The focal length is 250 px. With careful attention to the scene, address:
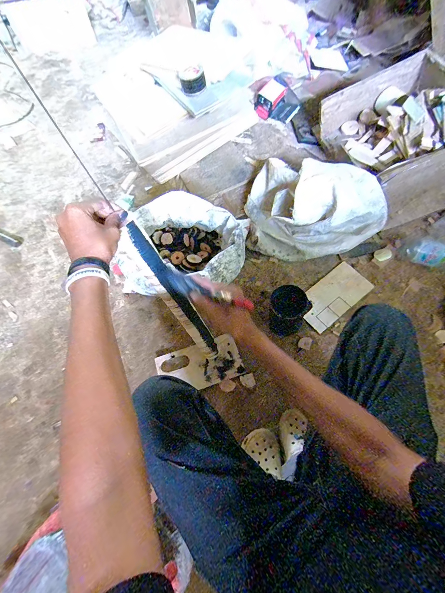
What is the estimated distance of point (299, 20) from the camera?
4.177 feet

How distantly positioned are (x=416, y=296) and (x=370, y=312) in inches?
17.19

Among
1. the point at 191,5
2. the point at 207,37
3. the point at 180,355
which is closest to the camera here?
the point at 180,355

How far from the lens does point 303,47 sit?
1265 mm

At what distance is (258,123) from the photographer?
1.198 meters

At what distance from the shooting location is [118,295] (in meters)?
0.873

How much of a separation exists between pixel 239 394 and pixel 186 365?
0.569 ft

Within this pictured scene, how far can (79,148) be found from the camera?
1170mm

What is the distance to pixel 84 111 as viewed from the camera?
4.306 ft

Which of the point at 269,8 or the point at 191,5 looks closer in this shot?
the point at 269,8

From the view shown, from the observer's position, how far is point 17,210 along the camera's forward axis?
0.990m

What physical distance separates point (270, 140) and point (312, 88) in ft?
1.382

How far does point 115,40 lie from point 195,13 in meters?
0.513

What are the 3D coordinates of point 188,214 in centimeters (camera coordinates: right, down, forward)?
(-11.1, -26.5, 81.6)

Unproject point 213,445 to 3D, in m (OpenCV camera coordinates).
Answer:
(-0.014, 0.239, 0.404)

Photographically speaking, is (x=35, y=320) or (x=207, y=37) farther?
(x=207, y=37)

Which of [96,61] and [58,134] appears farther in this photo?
[96,61]

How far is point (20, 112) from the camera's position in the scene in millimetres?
1322

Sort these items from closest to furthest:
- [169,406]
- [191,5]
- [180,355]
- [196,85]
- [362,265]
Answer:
[169,406] → [180,355] → [362,265] → [196,85] → [191,5]

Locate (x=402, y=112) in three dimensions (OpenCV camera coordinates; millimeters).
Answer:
(599, -614, 841)

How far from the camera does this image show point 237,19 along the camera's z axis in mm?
1268

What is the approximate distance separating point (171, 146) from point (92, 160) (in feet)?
1.283

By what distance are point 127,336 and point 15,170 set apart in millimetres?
969
